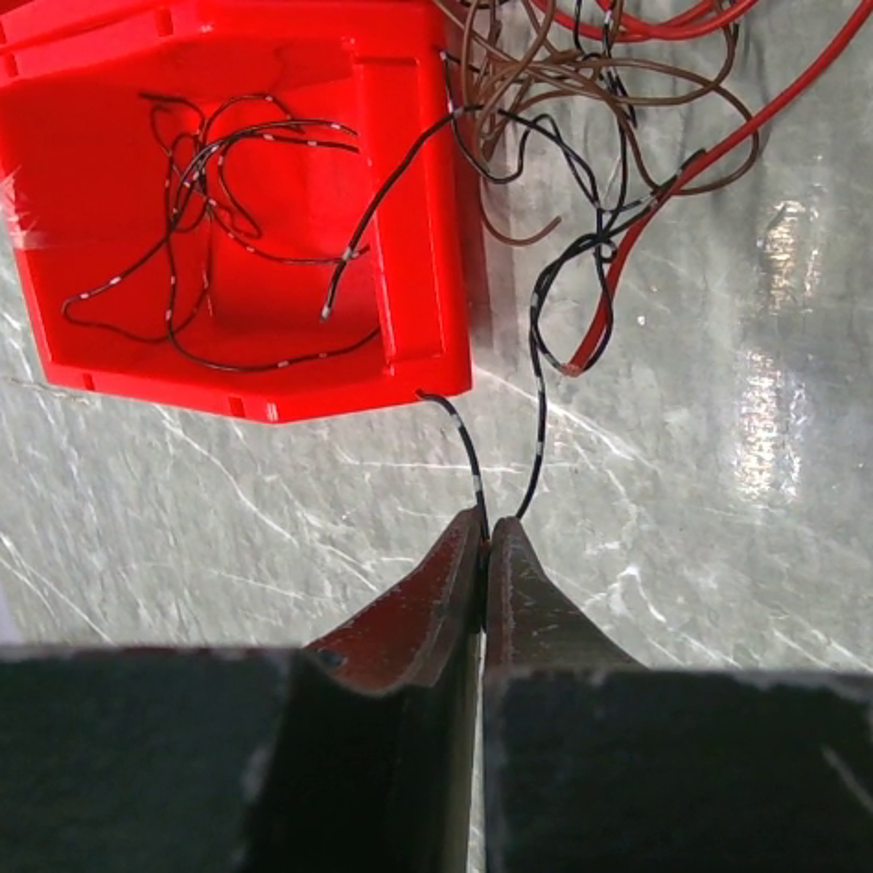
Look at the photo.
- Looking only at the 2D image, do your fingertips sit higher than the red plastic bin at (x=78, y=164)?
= no
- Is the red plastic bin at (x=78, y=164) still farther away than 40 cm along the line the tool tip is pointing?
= no
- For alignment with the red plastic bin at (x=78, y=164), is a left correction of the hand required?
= yes
